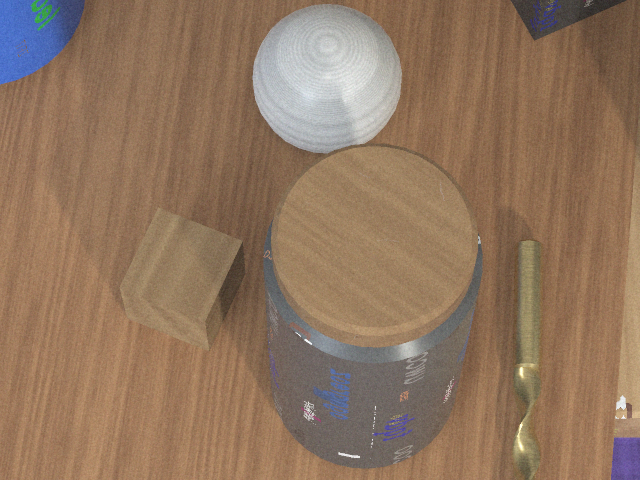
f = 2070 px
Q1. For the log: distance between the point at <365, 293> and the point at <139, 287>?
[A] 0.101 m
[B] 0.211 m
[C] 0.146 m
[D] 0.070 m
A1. [C] 0.146 m

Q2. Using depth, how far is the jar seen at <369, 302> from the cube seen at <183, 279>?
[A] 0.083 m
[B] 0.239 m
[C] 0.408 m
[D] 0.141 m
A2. [D] 0.141 m

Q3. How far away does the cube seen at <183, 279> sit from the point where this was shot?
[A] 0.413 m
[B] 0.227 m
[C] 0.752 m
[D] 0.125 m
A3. [C] 0.752 m

